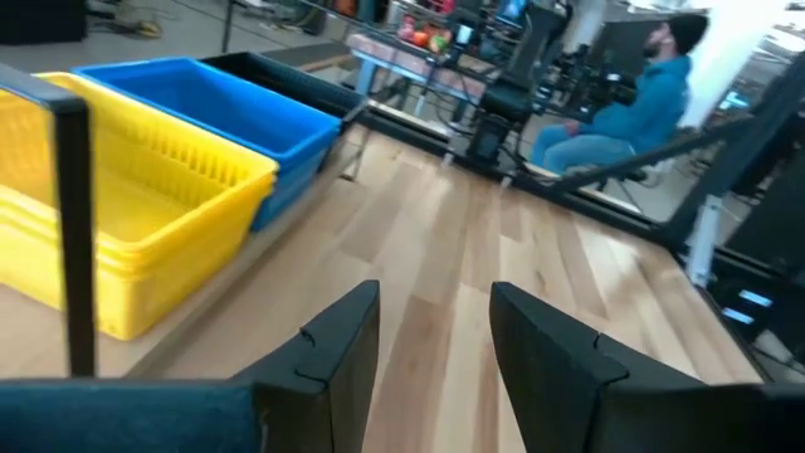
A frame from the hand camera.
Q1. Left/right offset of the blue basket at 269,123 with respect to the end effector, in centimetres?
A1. For the blue basket at 269,123: 13.3 centimetres left.

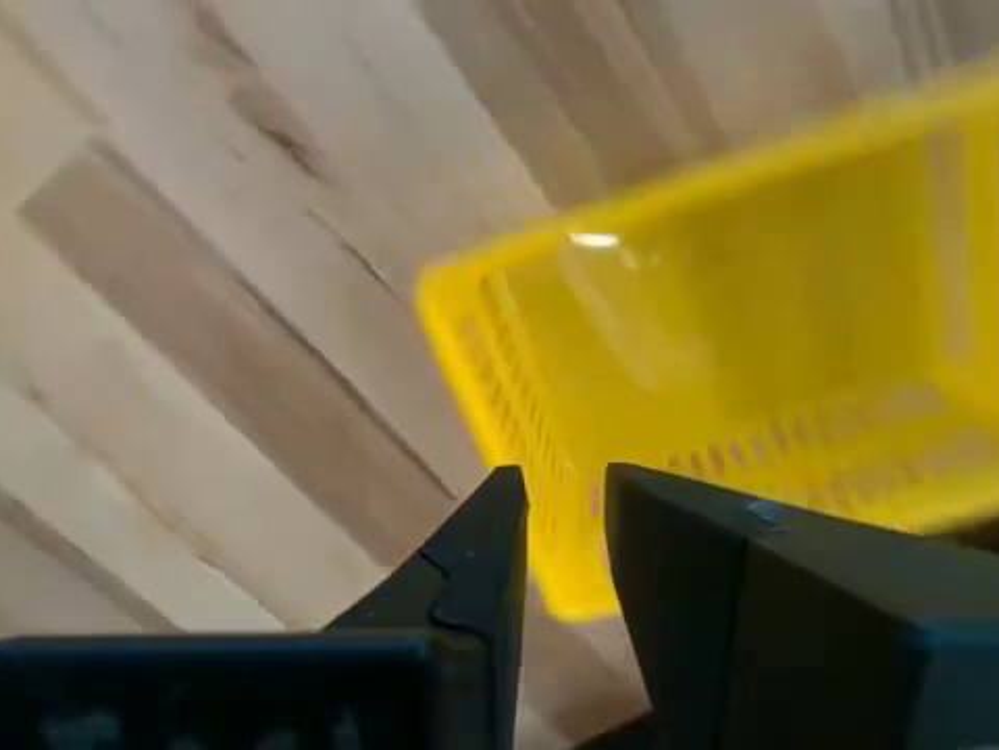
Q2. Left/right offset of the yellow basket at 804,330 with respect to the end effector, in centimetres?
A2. For the yellow basket at 804,330: 9.1 centimetres right.

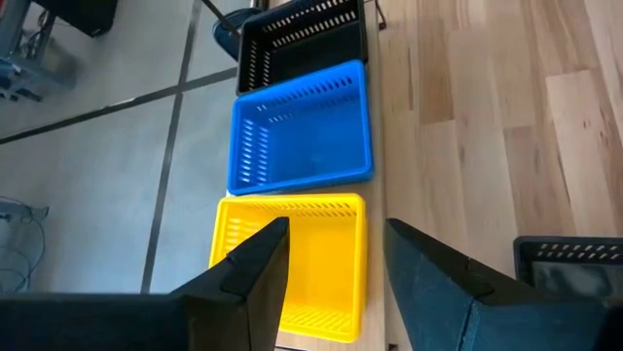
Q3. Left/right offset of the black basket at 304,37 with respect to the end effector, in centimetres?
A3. For the black basket at 304,37: 2.4 centimetres left.

